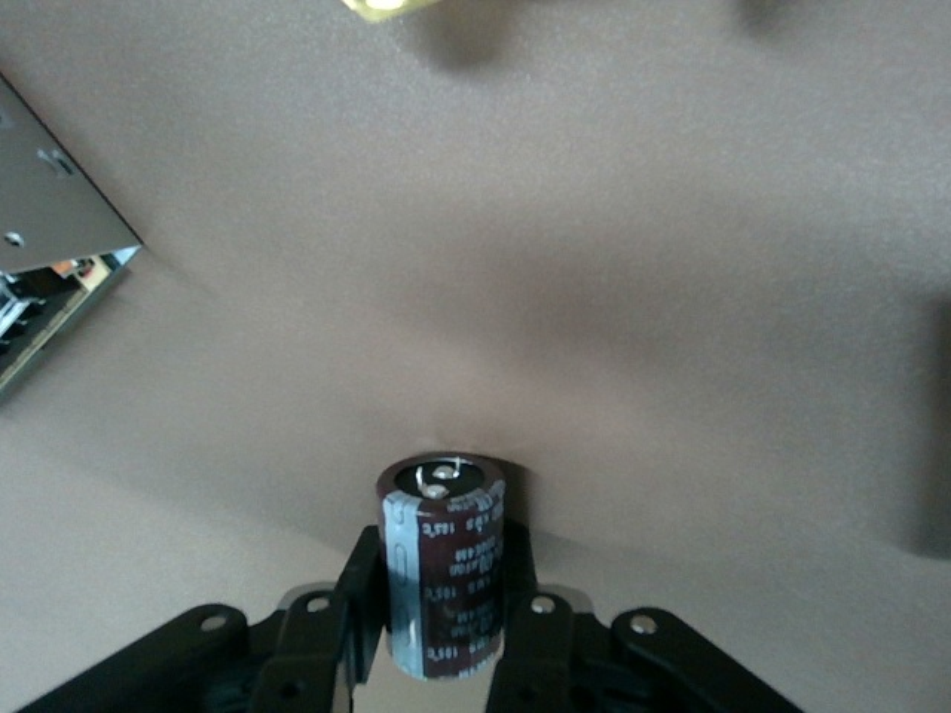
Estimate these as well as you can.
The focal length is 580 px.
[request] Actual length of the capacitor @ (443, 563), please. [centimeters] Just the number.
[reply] 5.3
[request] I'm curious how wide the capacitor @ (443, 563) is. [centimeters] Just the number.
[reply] 2.7
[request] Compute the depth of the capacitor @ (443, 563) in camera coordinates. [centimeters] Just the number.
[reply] 12.7
